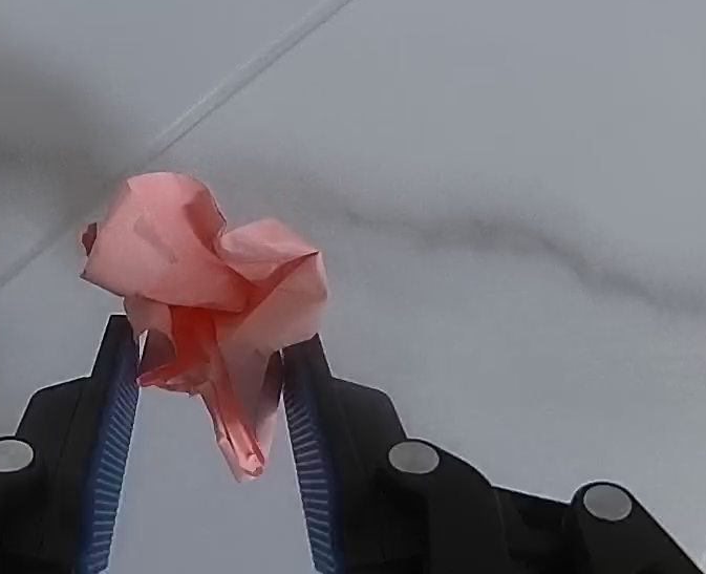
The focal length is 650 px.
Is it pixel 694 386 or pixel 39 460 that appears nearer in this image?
pixel 39 460

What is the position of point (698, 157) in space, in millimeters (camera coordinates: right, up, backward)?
(127, 40, -209)

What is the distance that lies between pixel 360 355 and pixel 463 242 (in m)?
0.048

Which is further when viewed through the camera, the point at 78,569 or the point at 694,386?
the point at 694,386

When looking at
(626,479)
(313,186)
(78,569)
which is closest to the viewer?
(78,569)

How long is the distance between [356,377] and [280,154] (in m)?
0.080

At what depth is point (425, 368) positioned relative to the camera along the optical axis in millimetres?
197

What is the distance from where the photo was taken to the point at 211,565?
18.4 cm

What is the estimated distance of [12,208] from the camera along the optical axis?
0.219m

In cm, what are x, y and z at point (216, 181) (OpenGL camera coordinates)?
(-4.6, 3.6, -21.6)

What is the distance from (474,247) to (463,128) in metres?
0.042

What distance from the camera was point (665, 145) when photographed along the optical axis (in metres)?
0.211

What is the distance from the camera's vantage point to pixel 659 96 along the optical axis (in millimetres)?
216

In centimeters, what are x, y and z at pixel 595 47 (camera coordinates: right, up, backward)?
(9.5, 8.4, -22.2)

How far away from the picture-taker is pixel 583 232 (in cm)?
20.5

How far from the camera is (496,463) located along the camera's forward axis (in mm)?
188

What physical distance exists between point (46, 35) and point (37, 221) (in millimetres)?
88

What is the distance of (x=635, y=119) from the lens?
0.214 meters

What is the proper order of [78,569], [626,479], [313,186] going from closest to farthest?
[78,569] < [626,479] < [313,186]

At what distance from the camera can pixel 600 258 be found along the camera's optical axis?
202 millimetres

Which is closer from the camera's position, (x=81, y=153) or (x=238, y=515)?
(x=238, y=515)

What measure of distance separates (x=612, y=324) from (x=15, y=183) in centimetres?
21.9

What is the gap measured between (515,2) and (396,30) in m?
0.050
